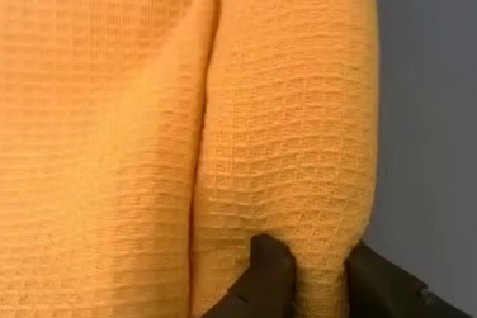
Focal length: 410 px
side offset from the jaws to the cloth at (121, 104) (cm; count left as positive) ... 5.5
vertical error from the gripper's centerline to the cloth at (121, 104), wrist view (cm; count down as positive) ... -3.9
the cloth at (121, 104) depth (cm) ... 12.0
